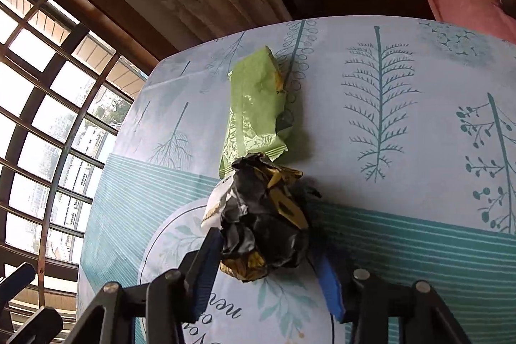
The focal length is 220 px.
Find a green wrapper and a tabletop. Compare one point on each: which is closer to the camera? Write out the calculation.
Green wrapper: pixel (255, 115), depth ~ 16.3 cm
Tabletop: pixel (426, 251), depth ~ 9.4 cm
Comparison: 9.4 < 16.3
Closer to the camera: tabletop
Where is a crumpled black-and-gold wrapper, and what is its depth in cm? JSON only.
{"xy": [266, 219], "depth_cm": 10.1}
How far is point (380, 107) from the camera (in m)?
0.14
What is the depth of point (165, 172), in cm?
22.0
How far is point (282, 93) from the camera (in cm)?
16.4
